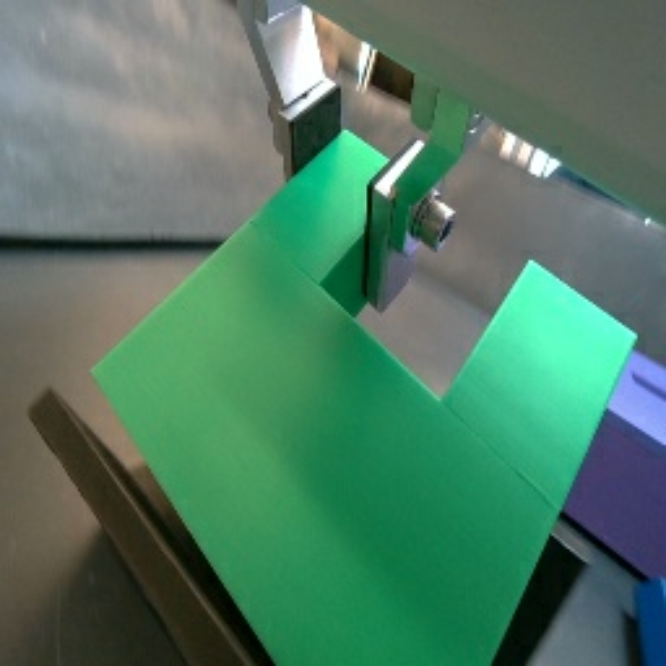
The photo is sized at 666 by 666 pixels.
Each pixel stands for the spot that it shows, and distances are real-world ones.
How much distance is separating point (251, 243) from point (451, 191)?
475mm

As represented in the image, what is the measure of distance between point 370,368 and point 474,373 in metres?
0.026

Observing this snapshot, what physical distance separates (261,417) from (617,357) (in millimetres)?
90

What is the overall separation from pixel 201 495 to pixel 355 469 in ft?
0.112

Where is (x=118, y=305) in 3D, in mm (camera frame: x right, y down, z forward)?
(-110, -11, 215)

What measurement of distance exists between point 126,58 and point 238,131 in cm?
10.9

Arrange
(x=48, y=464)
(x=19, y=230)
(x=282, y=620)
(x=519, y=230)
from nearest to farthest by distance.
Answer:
1. (x=282, y=620)
2. (x=48, y=464)
3. (x=19, y=230)
4. (x=519, y=230)

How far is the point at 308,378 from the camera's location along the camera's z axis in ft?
0.328

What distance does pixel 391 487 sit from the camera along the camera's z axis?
0.088 meters

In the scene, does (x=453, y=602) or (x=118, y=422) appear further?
(x=118, y=422)

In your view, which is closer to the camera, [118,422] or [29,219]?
[118,422]

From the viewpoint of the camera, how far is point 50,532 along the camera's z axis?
0.114m

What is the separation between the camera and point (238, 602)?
0.080 m

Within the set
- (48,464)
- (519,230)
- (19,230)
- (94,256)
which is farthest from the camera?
(519,230)

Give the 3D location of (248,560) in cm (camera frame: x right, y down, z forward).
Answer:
(-1.6, 3.5, 8.3)

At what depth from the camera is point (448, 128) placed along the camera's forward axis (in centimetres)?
10.4

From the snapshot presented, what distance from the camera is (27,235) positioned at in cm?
21.7

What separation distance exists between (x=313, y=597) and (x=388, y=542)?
0.057 ft

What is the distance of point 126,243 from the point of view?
26.8 cm

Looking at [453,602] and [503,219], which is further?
[503,219]

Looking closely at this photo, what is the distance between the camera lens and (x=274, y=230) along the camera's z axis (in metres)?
0.121

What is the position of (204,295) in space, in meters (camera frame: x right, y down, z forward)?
(-0.033, -0.008, 0.112)

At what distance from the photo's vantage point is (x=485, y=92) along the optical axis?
0.067 meters
